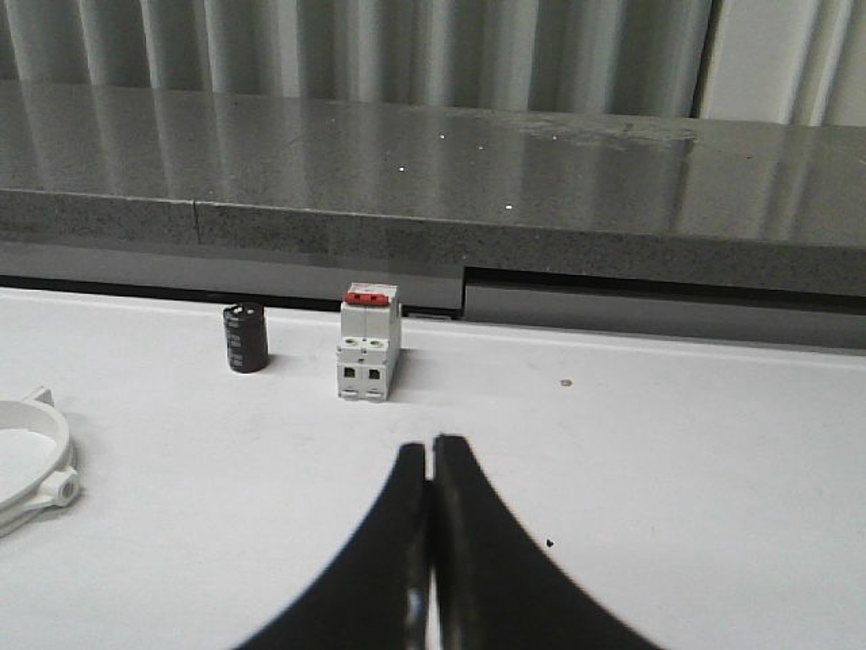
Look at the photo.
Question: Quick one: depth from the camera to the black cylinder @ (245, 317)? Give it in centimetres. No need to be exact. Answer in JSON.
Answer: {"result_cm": 48}

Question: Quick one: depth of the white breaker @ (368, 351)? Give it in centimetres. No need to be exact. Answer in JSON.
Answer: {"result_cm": 46}

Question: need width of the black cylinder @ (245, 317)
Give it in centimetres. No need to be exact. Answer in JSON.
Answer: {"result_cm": 3}

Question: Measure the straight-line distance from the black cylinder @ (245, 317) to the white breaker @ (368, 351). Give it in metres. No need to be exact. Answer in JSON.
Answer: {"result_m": 0.10}

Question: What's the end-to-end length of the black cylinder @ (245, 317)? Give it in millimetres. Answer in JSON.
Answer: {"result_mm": 53}

